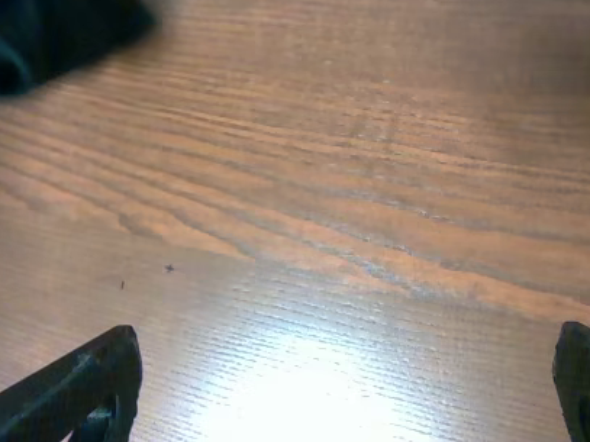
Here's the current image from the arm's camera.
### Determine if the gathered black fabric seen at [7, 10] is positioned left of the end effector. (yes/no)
yes

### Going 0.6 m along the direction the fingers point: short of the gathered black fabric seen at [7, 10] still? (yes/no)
no

